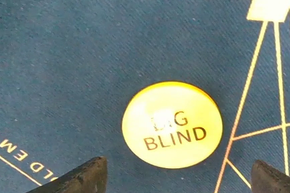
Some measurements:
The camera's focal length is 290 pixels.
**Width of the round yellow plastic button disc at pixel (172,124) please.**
5.1 cm

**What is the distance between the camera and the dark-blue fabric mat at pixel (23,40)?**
12.6 cm

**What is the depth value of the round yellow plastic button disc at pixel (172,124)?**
14.6 cm

